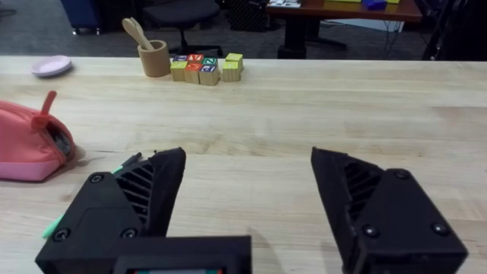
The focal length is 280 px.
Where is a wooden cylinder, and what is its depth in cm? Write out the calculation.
Pixel: (154, 58)
Edges: (151, 40), (158, 76)
Span in the image = √((158 - 151)² + (76 - 40)²) = 37 px
Physical span ≈ 7.7 cm
Depth = focal length · physical span / span in the image = 280 · 7.7 / 37 = 58.3 cm
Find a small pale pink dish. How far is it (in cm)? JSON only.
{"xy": [53, 65], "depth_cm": 61.5}
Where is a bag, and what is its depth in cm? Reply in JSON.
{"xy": [38, 148], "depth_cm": 35.6}
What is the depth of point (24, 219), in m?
0.33
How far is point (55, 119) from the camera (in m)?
0.36
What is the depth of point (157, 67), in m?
0.57
